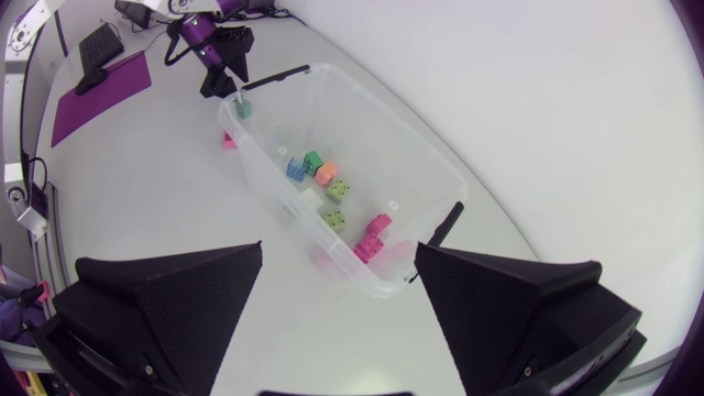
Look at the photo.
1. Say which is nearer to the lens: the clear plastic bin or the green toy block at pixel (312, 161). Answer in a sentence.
Comparing the clear plastic bin with the green toy block at pixel (312, 161), the nearer to the camera is the clear plastic bin.
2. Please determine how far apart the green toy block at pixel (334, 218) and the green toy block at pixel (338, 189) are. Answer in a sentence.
As the crow flies, the green toy block at pixel (334, 218) to the green toy block at pixel (338, 189) is 5.3 centimetres.
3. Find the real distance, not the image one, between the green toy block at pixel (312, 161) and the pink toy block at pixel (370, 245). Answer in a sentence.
The distance of the green toy block at pixel (312, 161) from the pink toy block at pixel (370, 245) is about 17.0 centimetres.
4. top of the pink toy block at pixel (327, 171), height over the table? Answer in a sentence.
The top of the pink toy block at pixel (327, 171) is 3.4 centimetres above the table.
